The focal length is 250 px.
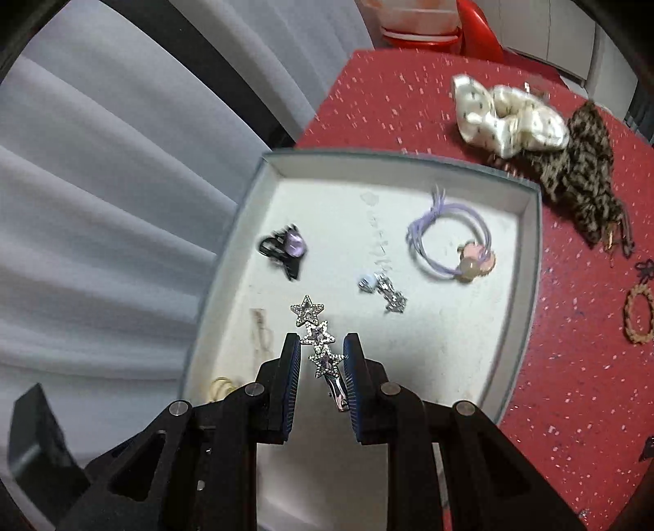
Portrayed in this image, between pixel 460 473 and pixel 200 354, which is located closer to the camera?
pixel 460 473

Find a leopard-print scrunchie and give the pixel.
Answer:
(580, 179)

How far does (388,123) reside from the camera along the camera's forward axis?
195mm

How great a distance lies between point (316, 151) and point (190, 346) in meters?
0.183

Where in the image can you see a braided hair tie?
[637, 319]

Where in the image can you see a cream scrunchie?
(510, 119)

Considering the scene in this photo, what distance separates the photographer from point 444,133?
171 mm

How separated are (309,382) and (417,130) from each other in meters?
0.224

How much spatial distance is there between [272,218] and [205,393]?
172mm

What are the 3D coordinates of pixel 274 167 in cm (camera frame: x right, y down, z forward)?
(-3.9, -9.7, 20.2)

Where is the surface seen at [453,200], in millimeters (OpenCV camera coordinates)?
(93, -54, 150)

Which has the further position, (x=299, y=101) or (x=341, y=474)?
(x=299, y=101)

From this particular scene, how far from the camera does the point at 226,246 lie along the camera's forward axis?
18.8cm

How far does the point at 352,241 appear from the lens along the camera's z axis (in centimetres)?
17.6

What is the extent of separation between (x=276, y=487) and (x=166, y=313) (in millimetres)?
276

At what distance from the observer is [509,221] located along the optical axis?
13.3 cm

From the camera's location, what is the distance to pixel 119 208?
0.720ft

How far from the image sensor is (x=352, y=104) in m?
0.218

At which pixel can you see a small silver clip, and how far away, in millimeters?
(386, 292), 157 millimeters

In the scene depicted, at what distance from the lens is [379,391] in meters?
0.075

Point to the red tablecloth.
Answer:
(572, 367)

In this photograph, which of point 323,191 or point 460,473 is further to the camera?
point 323,191

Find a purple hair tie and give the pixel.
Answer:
[449,241]
